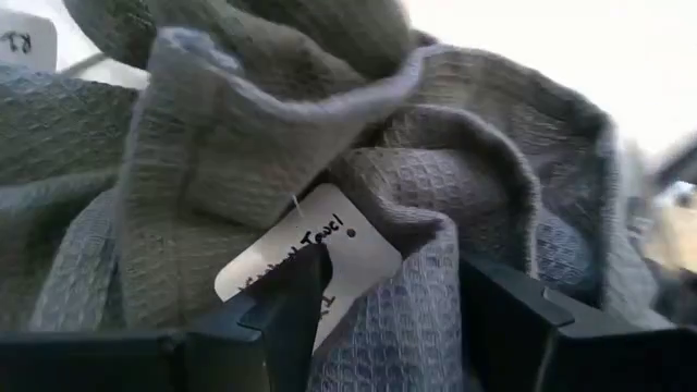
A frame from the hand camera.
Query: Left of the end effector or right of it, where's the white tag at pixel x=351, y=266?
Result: Left, judging by the image.
